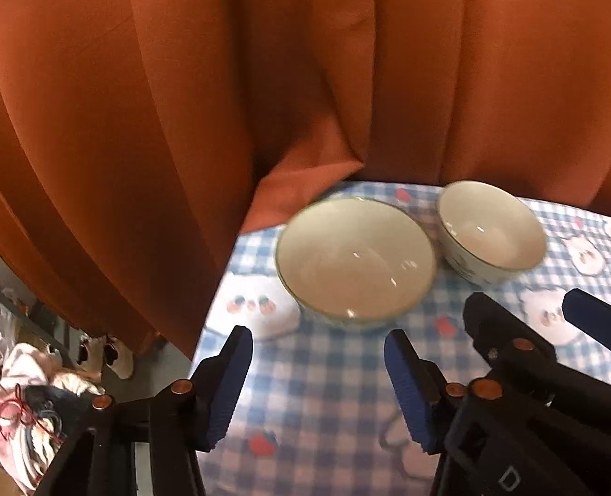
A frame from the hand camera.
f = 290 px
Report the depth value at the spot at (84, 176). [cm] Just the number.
32.9
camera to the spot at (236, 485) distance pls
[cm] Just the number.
15.9
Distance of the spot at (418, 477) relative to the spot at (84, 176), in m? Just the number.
0.540
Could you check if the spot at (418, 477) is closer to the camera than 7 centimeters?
no
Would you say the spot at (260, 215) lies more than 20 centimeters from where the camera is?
yes
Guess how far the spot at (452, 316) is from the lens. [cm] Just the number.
24.5
